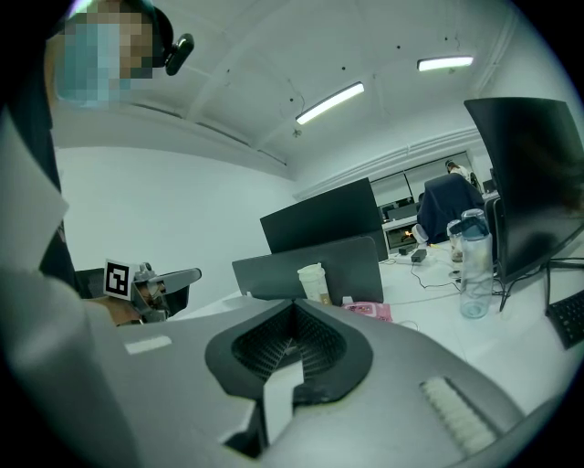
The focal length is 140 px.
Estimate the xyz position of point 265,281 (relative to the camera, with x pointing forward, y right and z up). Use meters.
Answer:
(0.674, -0.151, -0.254)

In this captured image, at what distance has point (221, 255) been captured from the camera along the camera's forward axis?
64.86 inches

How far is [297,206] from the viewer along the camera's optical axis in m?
0.67

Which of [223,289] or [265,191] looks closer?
[223,289]

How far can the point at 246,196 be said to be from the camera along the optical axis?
2271mm

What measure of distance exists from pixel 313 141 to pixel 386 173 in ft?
6.28

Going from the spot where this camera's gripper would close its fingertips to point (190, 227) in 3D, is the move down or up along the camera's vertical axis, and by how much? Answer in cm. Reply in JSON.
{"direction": "up", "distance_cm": 11.3}

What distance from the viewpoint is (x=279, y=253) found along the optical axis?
59.3cm

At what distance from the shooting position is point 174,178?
1.38 metres

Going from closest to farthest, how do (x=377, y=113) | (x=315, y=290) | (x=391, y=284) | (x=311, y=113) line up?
(x=315, y=290)
(x=391, y=284)
(x=311, y=113)
(x=377, y=113)

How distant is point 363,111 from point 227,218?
3391 mm

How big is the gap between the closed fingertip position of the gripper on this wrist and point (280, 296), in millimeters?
587

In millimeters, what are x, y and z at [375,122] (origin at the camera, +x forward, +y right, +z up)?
(2229, 1728, 2353)

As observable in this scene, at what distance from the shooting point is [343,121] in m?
2.48

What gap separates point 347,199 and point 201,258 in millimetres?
1657

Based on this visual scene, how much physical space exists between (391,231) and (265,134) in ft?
11.66

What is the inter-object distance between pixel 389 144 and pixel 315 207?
2893 mm

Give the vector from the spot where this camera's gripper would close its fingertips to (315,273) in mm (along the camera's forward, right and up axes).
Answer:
(316, 72, -78)

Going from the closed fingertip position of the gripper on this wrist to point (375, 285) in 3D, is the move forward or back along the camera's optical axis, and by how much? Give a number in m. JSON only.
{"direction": "forward", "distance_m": 0.281}

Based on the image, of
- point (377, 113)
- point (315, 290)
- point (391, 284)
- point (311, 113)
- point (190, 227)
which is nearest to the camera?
point (315, 290)

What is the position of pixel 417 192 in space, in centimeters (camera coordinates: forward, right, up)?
(234.2, 265.9, 86.0)

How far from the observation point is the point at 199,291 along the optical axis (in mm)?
1308

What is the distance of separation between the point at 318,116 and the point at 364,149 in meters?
1.19

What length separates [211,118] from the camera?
77.26 inches

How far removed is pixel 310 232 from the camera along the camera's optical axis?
26.09 inches

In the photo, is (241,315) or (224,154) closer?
(241,315)

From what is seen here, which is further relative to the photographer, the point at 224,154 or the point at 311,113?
the point at 224,154
